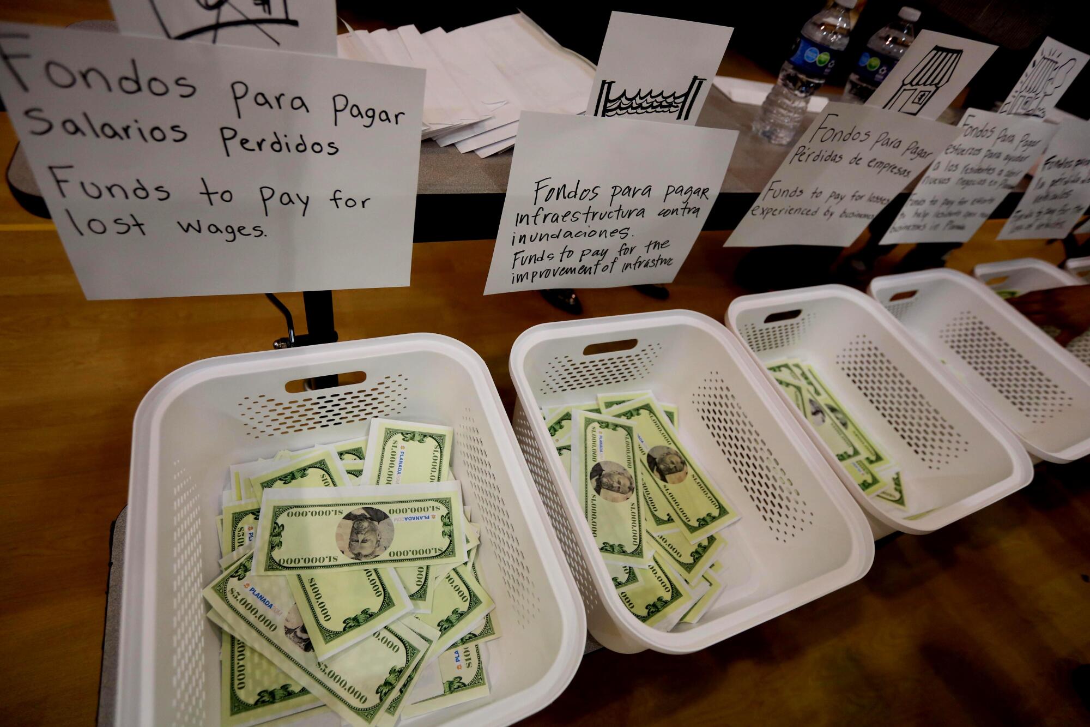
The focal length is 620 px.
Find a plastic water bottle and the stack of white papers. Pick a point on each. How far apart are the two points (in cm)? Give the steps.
Plastic water bottle: at (880, 56), depth ~ 80.3 cm
Stack of white papers: at (479, 77), depth ~ 71.5 cm
Gap across the image ~ 51.1 cm
Depth gap = 80.3 - 71.5 = 8.8 cm
Straight-line distance = sqrt(gap across the image**2 + depth gap**2) = sqrt(51.1**2 + 8.8**2) = 51.9 cm
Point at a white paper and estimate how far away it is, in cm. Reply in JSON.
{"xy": [605, 201], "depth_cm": 63.2}
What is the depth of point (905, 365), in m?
0.906
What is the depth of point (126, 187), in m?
0.461
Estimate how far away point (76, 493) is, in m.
0.770
